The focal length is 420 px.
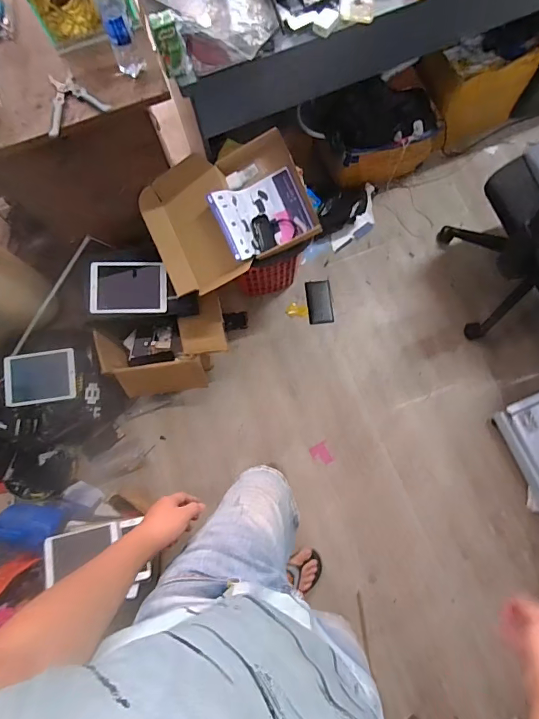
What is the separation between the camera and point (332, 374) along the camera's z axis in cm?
150.9

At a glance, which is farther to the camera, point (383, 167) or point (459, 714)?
point (383, 167)

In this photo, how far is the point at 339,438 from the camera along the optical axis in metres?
1.453

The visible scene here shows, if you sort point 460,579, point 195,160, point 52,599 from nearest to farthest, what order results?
point 52,599 → point 195,160 → point 460,579

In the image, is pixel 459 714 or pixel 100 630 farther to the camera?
pixel 459 714

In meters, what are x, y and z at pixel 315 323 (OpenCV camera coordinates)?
(0.170, -0.135, 1.545)

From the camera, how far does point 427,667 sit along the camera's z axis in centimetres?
128.4

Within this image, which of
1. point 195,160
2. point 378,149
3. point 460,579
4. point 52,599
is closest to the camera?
point 52,599

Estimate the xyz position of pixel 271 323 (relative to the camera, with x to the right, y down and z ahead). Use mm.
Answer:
(6, -137, 1547)

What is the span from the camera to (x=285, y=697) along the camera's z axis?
289 mm

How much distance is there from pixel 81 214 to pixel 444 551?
152.8 cm

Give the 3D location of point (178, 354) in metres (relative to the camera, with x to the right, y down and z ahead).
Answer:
(-0.319, -0.020, 1.462)

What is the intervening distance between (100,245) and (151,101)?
1.682ft

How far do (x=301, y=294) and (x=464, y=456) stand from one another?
0.792m

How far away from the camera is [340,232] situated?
1.589 m

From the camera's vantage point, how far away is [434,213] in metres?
1.611

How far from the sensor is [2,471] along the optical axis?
1376mm

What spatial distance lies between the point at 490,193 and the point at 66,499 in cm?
159.8

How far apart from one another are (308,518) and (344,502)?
131 millimetres

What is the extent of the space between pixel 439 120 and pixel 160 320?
118.9cm

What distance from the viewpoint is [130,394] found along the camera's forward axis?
143.9 centimetres

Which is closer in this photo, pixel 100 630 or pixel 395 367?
pixel 100 630

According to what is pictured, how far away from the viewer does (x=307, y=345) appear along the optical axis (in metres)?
1.534
